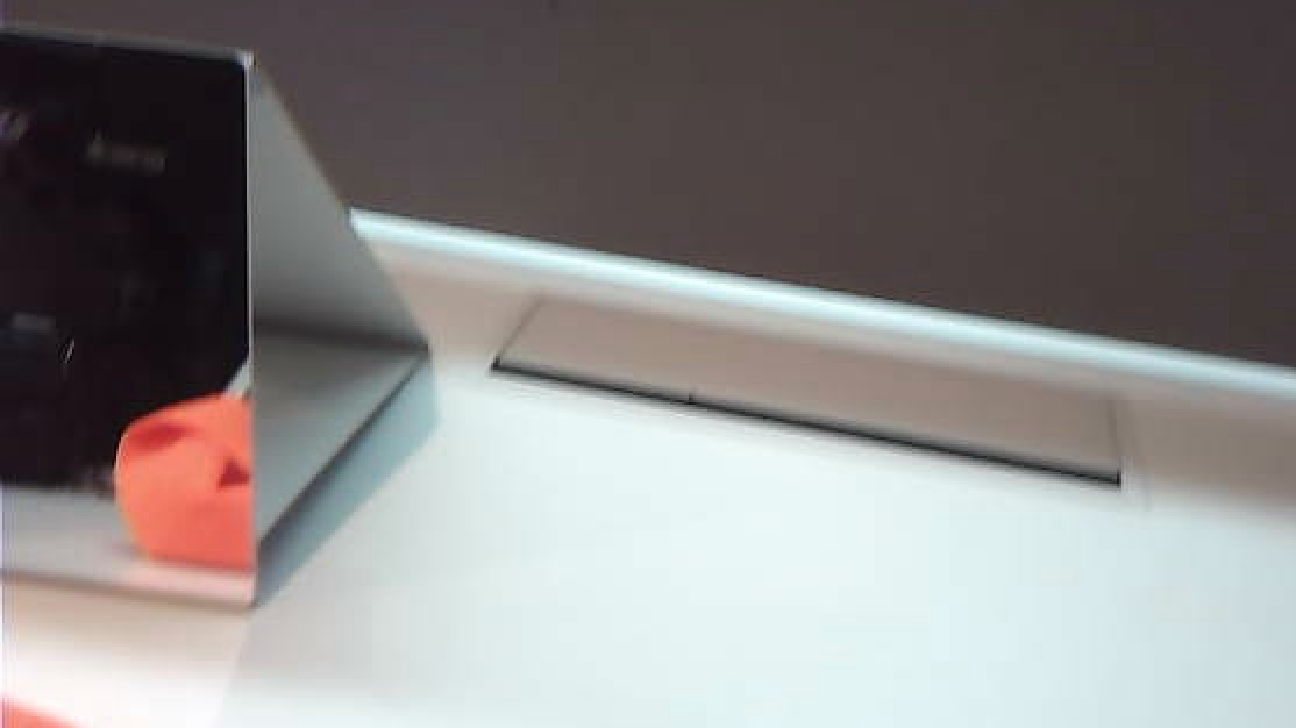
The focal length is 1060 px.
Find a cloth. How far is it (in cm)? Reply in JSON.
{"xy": [182, 470], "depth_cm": 43.6}
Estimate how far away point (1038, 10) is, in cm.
57.5
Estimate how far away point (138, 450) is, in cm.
43.3
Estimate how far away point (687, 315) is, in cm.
70.0
